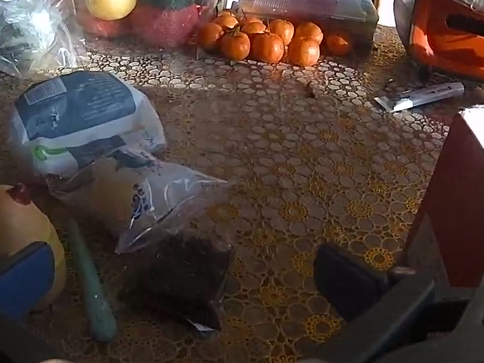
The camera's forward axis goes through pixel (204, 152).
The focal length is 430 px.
Tell me the coordinates of the dark packet in the camera's frame of reference, where the axes are x right, y down, z forward, in centimetres.
(-0.3, 6.9, 22.5)
